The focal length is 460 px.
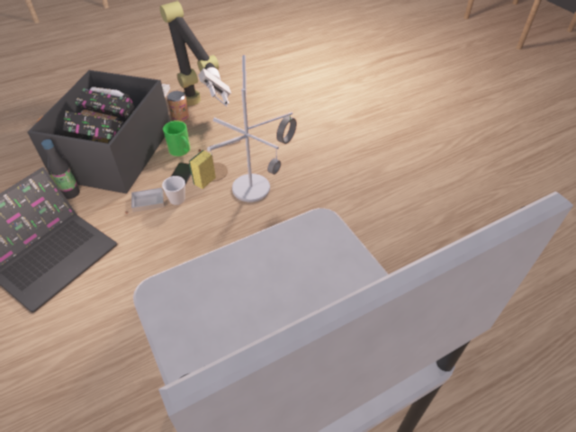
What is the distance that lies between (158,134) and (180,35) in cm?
40.0

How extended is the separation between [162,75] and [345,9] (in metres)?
1.15

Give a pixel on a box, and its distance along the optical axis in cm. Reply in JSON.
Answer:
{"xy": [105, 104], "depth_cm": 164.6}

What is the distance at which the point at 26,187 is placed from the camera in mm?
1437

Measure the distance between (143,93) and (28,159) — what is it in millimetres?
507

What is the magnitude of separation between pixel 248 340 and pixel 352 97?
1516 millimetres

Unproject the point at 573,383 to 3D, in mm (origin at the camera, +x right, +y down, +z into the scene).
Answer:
(740, 435, 1198)

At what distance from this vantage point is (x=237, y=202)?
162.5 centimetres

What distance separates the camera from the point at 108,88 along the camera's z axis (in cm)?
182.9

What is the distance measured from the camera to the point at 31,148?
1816 millimetres

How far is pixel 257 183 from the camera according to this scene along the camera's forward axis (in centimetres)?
167.1

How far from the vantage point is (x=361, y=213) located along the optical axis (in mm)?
1592

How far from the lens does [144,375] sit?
120.9cm

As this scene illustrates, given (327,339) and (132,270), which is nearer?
(327,339)

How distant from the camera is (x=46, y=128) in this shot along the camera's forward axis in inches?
63.29

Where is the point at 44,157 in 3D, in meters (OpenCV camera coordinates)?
(-0.846, -0.205, 1.609)

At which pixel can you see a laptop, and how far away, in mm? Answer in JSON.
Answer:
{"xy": [44, 241], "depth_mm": 1491}

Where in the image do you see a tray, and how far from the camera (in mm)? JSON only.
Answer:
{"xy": [147, 200], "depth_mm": 1628}

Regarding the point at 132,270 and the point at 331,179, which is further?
the point at 331,179

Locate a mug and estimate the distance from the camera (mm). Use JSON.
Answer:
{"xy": [176, 141], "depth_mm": 1737}
